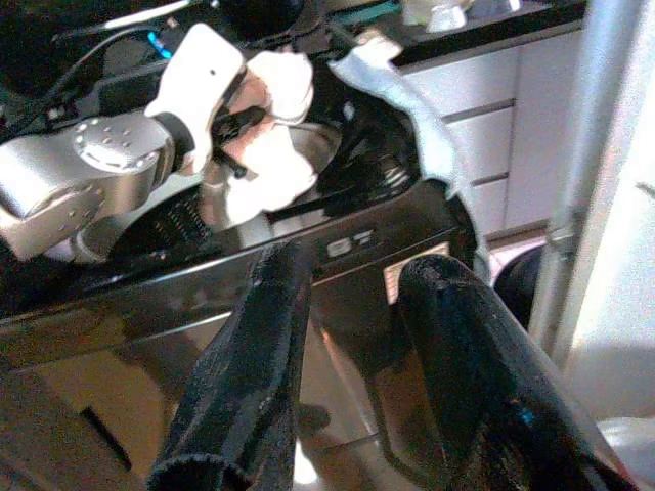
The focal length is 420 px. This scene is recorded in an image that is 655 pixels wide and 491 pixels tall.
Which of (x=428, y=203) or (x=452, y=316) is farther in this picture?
(x=428, y=203)

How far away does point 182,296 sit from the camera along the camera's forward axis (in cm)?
35.0

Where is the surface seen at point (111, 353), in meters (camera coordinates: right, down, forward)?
(-0.186, 0.101, 0.364)

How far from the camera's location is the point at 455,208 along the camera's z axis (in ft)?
1.22

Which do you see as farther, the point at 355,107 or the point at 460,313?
the point at 355,107

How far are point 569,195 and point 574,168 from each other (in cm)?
2.4

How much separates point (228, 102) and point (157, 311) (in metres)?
0.19

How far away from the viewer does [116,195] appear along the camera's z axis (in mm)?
264

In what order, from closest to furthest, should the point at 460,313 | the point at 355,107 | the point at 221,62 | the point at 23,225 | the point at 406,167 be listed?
the point at 460,313
the point at 23,225
the point at 221,62
the point at 406,167
the point at 355,107

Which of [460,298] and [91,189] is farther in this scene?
[91,189]

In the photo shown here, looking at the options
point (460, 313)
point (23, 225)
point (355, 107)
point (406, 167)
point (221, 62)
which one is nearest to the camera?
point (460, 313)

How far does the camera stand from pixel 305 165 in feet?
1.43

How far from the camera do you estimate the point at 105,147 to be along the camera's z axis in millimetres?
261

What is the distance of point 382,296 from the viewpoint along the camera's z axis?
39.0cm

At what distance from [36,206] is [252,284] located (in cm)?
19.9

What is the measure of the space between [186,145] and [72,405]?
0.28 m

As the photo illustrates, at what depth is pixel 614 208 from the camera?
281mm

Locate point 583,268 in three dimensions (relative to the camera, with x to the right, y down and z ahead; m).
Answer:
(0.208, 0.023, 0.323)

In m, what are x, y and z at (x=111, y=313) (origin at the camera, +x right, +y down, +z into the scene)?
(-0.178, 0.063, 0.349)

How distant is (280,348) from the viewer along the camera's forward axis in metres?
0.06

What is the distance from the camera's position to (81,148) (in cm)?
25.5

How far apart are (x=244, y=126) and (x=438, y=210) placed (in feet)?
0.63

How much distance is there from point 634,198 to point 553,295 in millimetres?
133
